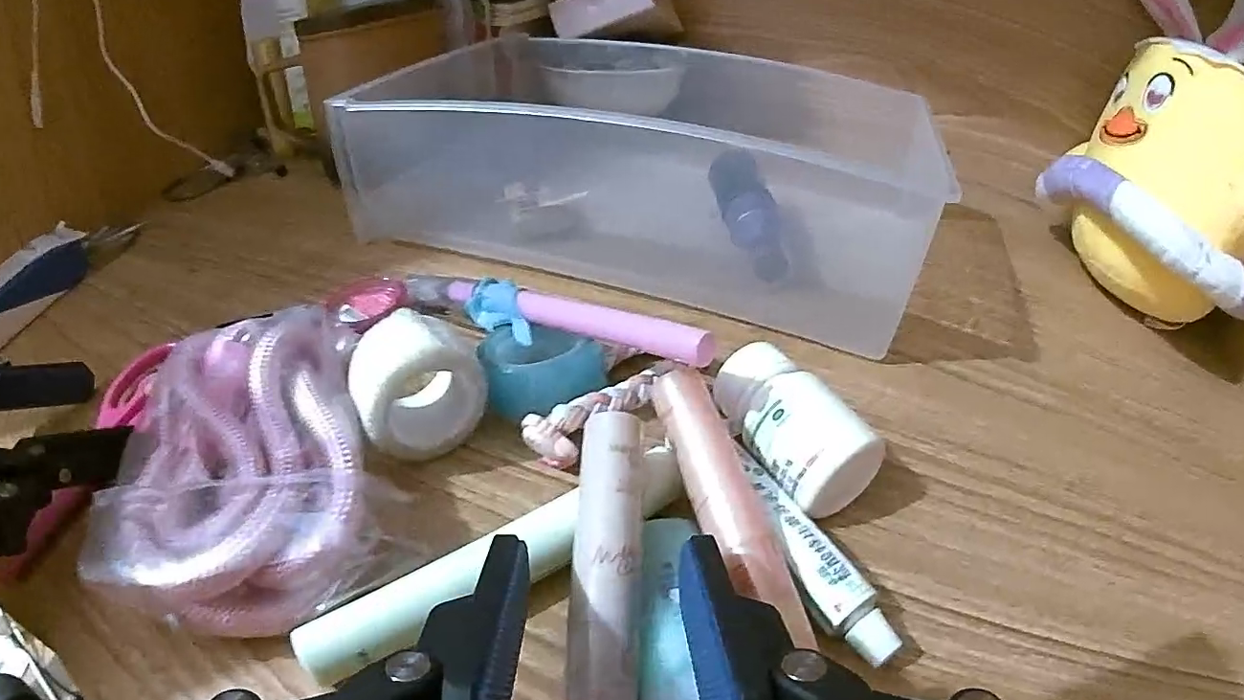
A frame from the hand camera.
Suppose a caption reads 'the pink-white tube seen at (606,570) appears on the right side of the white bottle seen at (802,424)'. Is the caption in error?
Yes
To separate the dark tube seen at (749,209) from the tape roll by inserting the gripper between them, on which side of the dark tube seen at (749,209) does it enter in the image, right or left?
Left
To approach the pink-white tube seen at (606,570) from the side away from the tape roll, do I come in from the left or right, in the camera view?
Right
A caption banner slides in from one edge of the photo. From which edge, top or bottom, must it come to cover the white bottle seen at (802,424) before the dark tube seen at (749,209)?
Bottom
